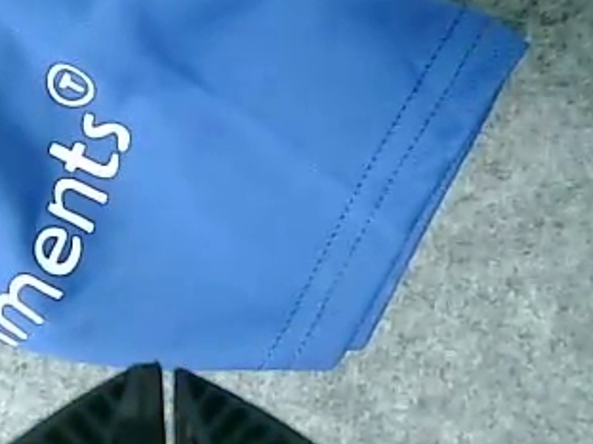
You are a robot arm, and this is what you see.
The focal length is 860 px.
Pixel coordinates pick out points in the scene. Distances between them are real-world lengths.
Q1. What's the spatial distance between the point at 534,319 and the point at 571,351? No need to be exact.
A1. 13 millimeters

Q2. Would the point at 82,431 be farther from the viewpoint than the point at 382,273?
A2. No

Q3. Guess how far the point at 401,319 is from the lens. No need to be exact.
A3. 236 millimeters

